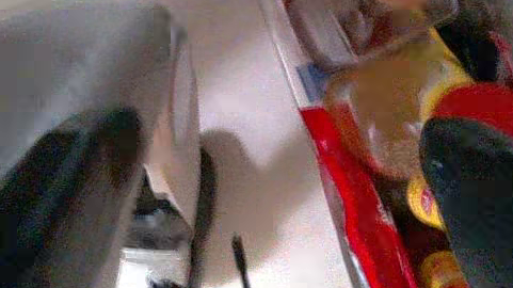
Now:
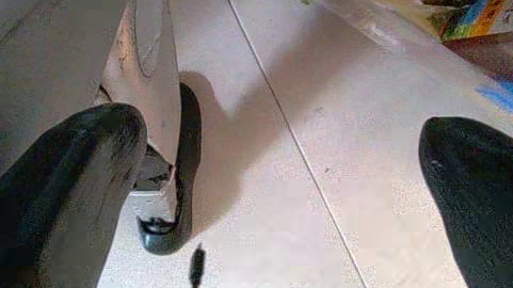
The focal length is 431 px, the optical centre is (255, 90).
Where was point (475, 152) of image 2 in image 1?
on the gripper
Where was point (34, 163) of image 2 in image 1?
on the gripper
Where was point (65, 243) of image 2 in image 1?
on the gripper
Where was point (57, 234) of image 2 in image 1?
on the gripper
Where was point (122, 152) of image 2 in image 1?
on the gripper
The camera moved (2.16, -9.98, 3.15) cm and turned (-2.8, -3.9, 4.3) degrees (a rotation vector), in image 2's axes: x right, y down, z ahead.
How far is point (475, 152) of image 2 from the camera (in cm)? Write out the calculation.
Same point in image 1: it moves with the camera, so can't triangulate
Depth by eye: about 8.0 cm
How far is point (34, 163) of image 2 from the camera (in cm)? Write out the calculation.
Same point in image 1: it moves with the camera, so can't triangulate
Depth by eye: about 7.0 cm
